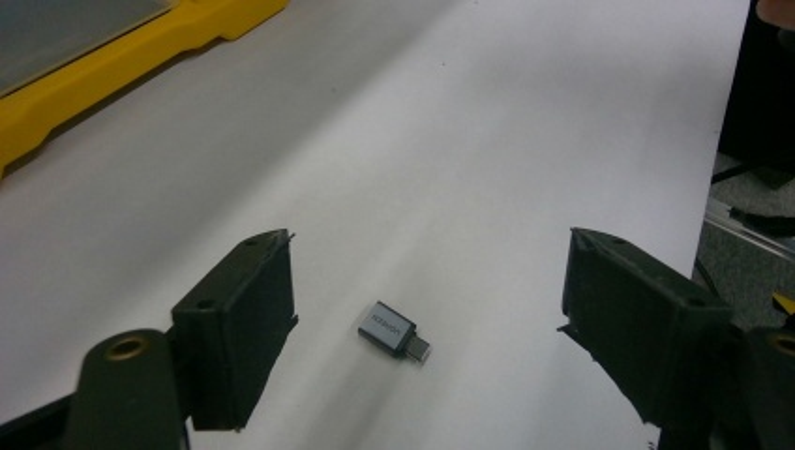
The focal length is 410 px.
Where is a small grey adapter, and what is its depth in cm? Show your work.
Location: (394, 330)
Opposite edges: (368, 316), (427, 356)
Size in the image = √((427 − 368)² + (356 − 316)²) = 71 px
Physical size ≈ 2.6 cm
Depth = focal length × physical size / size in the image = 410 × 2.6 / 71 = 15.0 cm
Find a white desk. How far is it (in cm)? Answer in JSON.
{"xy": [488, 141], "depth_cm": 22.3}
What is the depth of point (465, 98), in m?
0.241
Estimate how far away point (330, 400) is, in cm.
14.2
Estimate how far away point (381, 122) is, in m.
0.221
